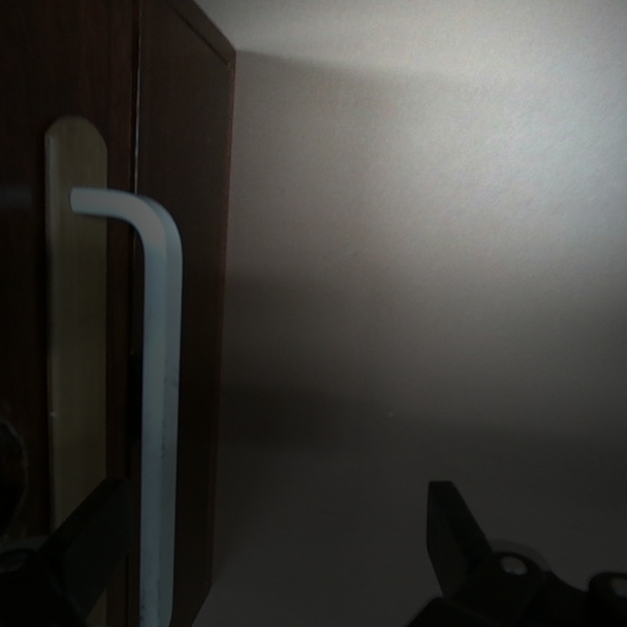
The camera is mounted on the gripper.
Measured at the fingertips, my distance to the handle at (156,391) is 2 inches.
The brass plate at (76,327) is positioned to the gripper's left.
